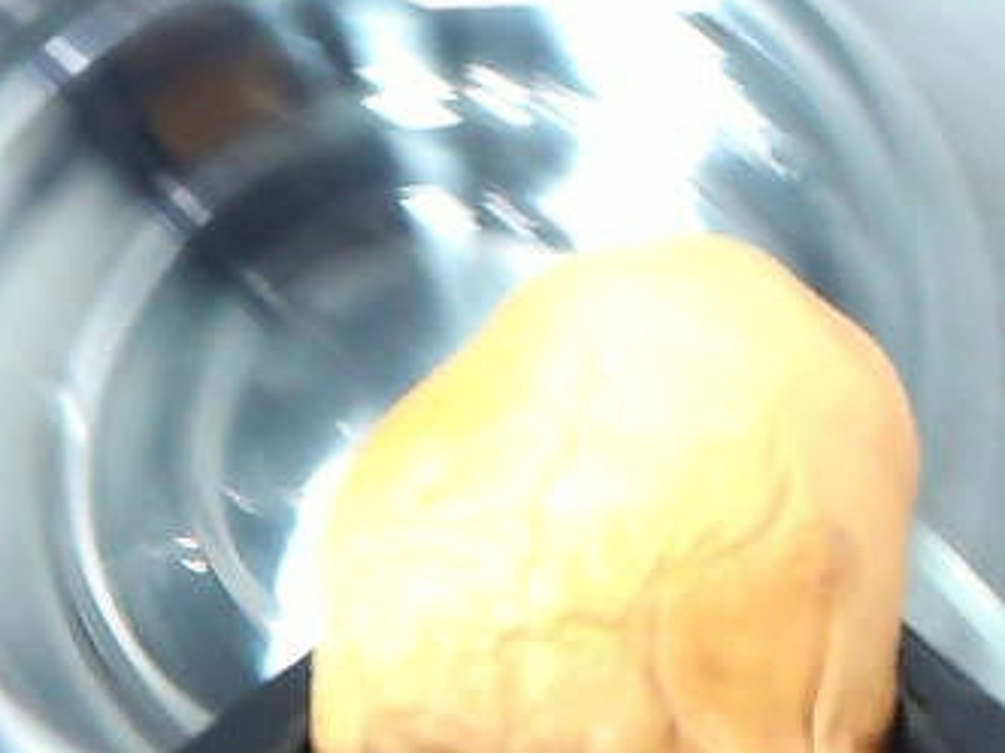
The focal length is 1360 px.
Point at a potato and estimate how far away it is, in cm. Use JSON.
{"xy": [616, 554], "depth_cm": 9.1}
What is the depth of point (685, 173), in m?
0.335
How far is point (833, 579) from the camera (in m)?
0.095
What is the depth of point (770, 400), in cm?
9.6
